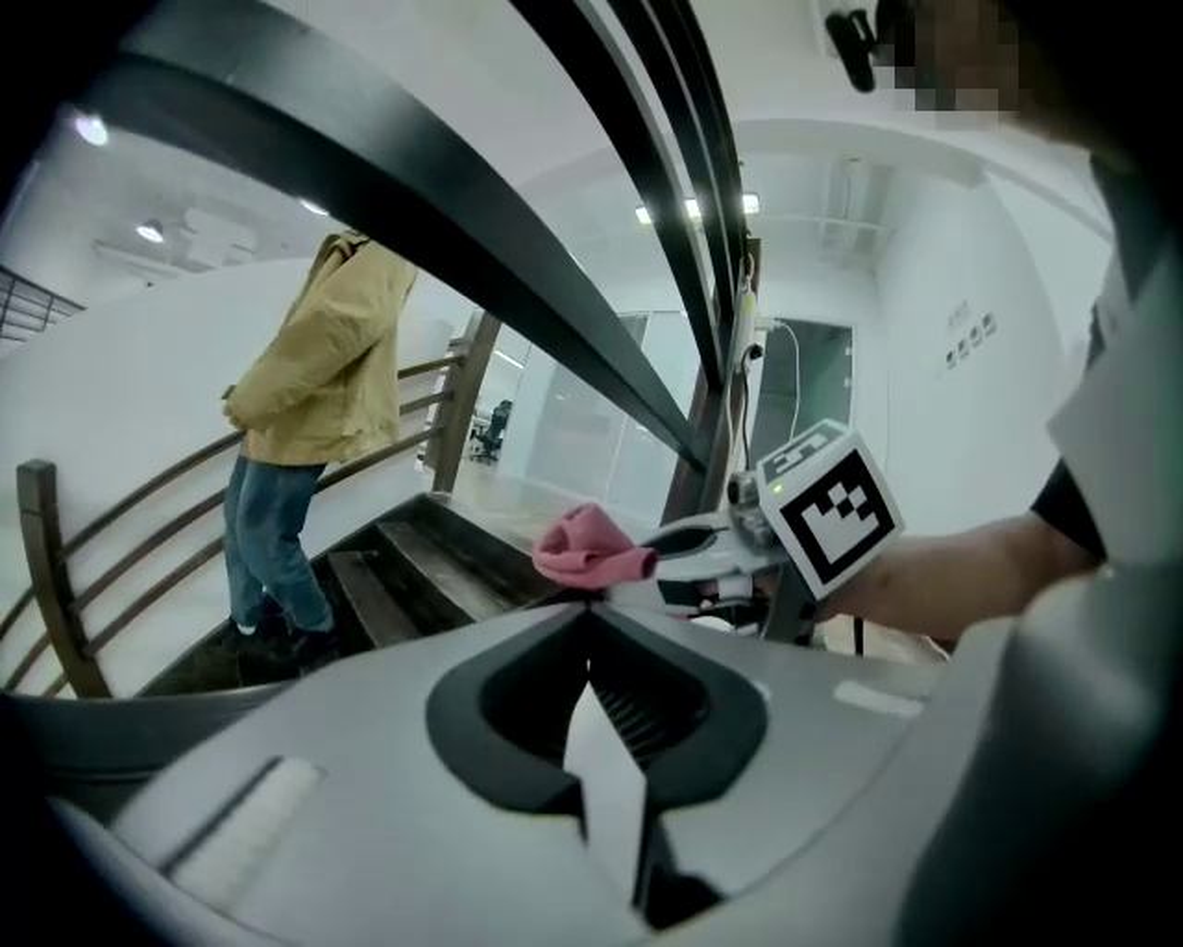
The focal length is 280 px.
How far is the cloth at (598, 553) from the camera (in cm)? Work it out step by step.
Actual size ≈ 5.4 cm
Endpoints: (571, 587), (620, 527)
Size in the image = √((620 − 571)² + (587 − 527)²) = 77 px
Distance from the camera = focal length × actual size / size in the image = 280 × 5.4 / 77 = 19.6 cm
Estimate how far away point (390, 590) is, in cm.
84.3
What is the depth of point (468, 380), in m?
1.310
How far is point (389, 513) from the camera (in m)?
1.108
